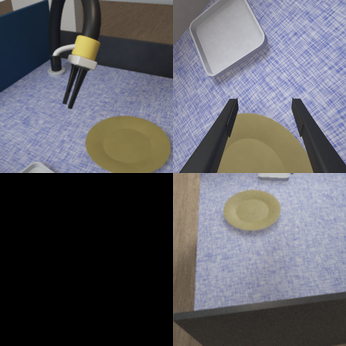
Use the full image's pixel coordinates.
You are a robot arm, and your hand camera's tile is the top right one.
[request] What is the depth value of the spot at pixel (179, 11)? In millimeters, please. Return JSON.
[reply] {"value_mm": 439}
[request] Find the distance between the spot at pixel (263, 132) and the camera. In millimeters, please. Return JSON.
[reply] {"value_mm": 272}
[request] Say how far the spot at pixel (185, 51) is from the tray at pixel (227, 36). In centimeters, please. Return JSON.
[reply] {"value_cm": 13.9}
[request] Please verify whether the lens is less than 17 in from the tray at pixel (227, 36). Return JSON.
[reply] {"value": true}
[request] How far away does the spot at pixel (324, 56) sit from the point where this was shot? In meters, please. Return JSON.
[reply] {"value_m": 0.249}
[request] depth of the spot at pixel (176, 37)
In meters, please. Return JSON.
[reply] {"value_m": 0.501}
